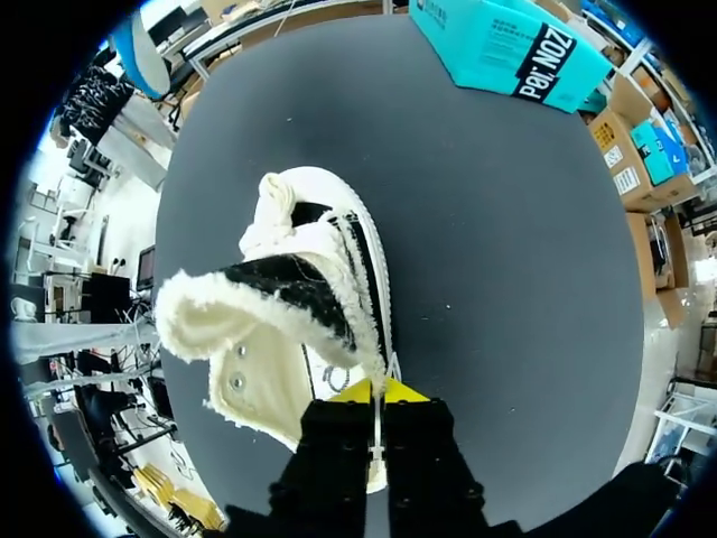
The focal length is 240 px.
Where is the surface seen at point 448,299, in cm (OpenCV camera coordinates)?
(6.2, 1.1, 19.0)

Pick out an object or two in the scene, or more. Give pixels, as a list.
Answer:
- fuzzy tongue (253, 309)
- box (505, 45)

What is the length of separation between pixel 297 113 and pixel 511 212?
10.49 inches

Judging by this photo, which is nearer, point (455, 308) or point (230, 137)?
point (455, 308)

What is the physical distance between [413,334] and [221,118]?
1.316ft

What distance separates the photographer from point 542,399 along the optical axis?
17.4 cm

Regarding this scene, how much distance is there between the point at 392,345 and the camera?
18.8 cm

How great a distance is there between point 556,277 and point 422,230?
146 mm

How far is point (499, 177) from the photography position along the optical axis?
7.75 inches

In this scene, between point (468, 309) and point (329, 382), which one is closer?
point (329, 382)

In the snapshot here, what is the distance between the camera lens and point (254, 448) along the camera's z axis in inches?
7.39

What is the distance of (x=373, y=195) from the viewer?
0.202 metres

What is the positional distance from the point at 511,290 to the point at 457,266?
57mm

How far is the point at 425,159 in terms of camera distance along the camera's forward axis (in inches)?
7.96

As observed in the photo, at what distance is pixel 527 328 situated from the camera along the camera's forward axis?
0.600 feet

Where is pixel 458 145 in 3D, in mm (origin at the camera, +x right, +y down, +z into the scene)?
(88, -147, 202)

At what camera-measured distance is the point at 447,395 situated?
182 mm
